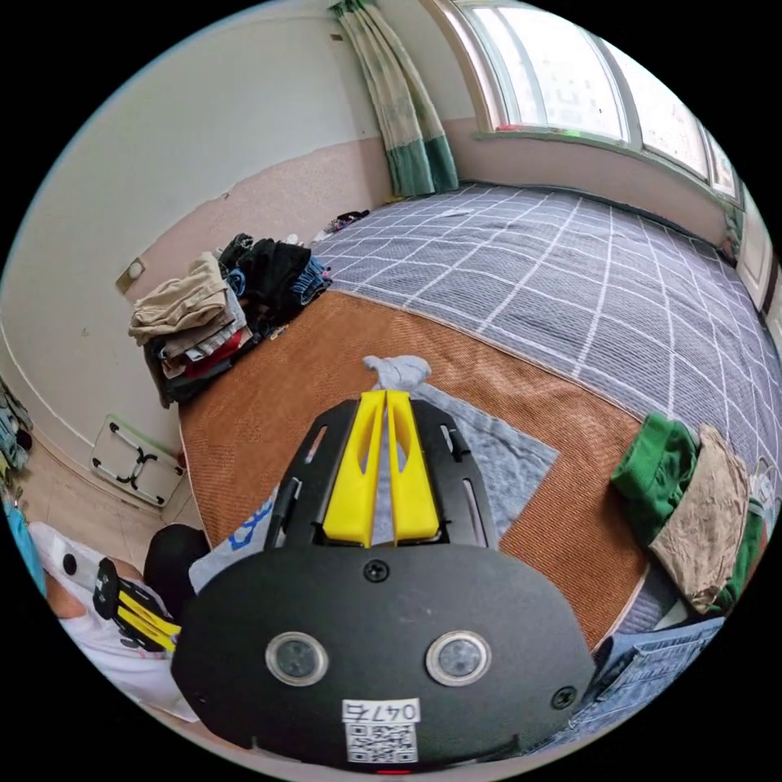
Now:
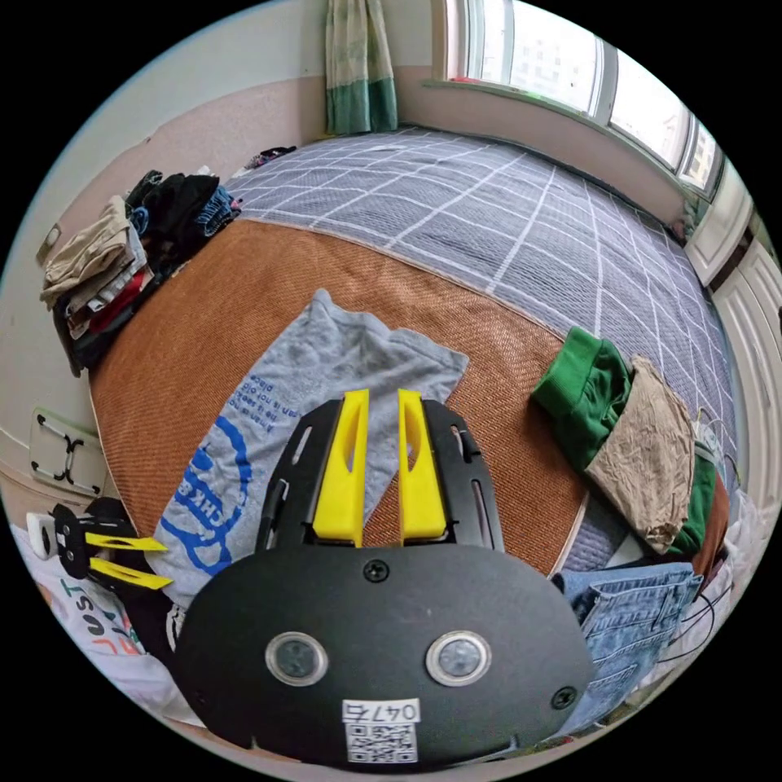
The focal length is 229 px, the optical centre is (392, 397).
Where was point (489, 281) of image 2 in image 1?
[574, 364]
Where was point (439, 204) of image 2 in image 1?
[519, 278]
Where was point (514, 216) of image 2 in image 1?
[588, 282]
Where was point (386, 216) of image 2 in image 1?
[473, 295]
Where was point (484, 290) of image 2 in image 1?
[570, 374]
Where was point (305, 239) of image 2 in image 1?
[402, 319]
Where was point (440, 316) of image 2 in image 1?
[533, 406]
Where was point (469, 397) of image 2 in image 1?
[557, 485]
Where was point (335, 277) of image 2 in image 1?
[434, 362]
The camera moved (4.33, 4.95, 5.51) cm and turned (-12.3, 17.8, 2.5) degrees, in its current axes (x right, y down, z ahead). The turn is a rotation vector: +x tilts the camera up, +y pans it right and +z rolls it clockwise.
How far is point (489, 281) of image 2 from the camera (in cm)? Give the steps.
Match in image 1: (574, 364)
Lens distortion: too large to triangulate
Depth by eye ≈ 35.7 cm
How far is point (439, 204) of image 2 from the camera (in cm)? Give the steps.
Match in image 1: (519, 278)
Lens distortion: too large to triangulate
Depth by eye ≈ 46.2 cm
